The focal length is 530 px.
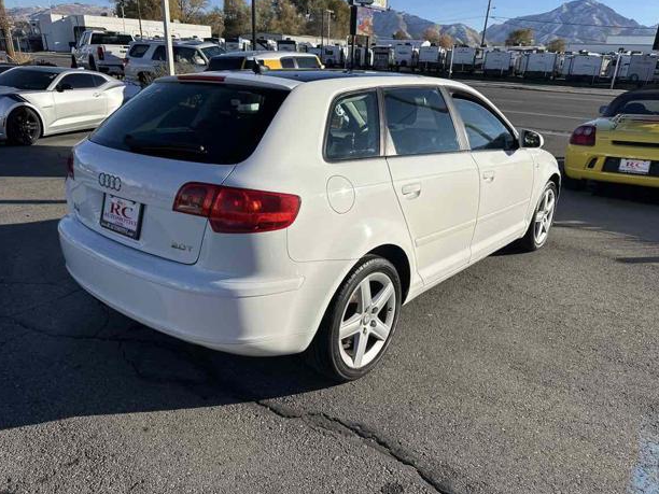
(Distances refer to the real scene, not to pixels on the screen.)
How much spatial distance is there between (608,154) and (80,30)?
58.0m

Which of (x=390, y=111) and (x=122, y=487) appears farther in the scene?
(x=390, y=111)

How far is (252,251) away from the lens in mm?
2430

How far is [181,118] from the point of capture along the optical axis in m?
3.06

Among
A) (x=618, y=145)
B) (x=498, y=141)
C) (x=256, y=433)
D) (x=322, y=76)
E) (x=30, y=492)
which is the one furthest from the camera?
(x=618, y=145)

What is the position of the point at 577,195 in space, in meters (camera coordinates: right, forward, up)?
(3.74, 7.98, 0.78)

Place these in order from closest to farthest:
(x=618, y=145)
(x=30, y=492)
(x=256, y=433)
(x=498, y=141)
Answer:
1. (x=30, y=492)
2. (x=256, y=433)
3. (x=498, y=141)
4. (x=618, y=145)

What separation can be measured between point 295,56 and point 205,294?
12.5m

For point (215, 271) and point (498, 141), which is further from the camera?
point (498, 141)

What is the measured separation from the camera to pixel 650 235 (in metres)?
6.06

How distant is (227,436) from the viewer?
2.65 metres

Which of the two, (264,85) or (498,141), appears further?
(498,141)

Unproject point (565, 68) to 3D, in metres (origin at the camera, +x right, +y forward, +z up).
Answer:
(18.53, 41.59, 14.01)

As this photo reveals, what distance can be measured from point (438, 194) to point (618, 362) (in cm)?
159

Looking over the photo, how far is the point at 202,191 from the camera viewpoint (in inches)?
97.4

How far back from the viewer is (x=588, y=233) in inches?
242

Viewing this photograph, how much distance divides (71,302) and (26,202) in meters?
3.25

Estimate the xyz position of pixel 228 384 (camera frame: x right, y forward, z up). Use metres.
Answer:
(-0.58, 3.06, -0.79)

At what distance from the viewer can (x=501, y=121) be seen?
14.5 feet

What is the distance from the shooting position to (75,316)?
3720 millimetres

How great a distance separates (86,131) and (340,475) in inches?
463

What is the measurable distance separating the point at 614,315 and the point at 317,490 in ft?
9.52

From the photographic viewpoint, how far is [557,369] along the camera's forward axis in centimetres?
331
